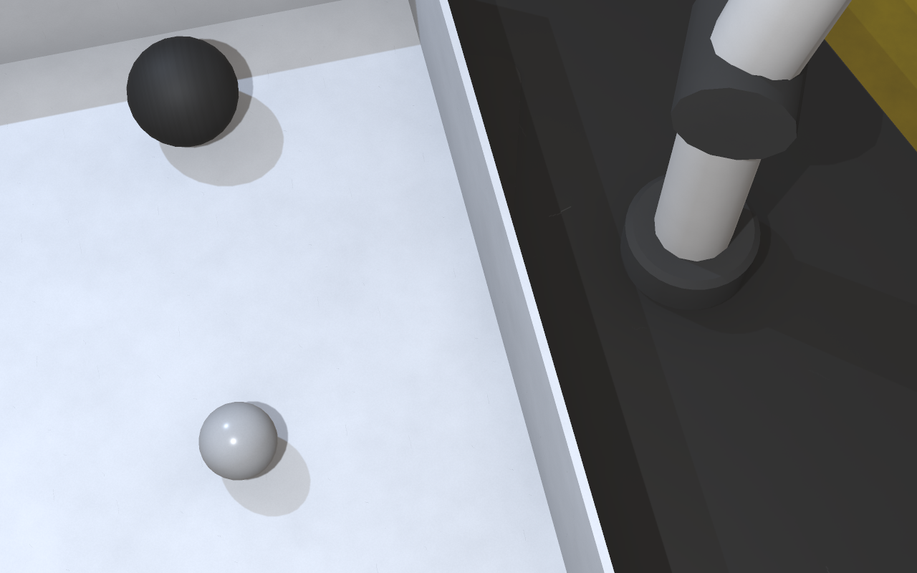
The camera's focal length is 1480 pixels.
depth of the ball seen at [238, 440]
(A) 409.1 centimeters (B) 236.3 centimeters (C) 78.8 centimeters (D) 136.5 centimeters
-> (C) 78.8 centimeters
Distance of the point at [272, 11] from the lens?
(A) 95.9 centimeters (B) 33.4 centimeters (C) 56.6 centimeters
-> (A) 95.9 centimeters
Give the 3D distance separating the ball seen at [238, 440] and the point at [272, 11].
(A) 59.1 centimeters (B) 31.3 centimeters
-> (B) 31.3 centimeters
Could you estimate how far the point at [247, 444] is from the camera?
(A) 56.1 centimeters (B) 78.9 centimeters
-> (B) 78.9 centimeters
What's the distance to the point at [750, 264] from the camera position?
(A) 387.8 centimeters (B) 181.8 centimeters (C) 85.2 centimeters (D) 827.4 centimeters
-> (C) 85.2 centimeters
